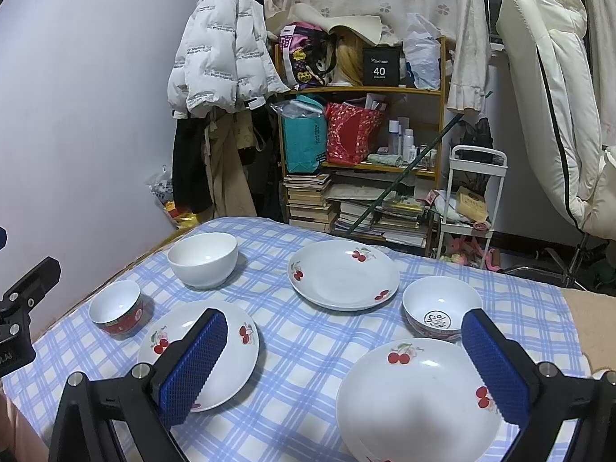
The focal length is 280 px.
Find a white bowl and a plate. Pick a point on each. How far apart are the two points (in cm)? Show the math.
White bowl: at (187, 258), depth: about 47.2 cm
Plate: at (339, 274), depth: about 49.0 cm
Offset in the image plane: about 29.5 cm
Depth offset = 49.0 - 47.2 = 1.8 cm
Distance = sqrt(offset in the image plane^2 + depth offset^2) = sqrt(29.5^2 + 1.8^2) = 29.6 cm
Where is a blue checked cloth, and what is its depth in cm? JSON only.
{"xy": [272, 454], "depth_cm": 21.3}
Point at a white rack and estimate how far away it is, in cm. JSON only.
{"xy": [458, 165], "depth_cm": 81.1}
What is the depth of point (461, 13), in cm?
67.6
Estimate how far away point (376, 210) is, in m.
1.177
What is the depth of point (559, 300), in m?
0.394
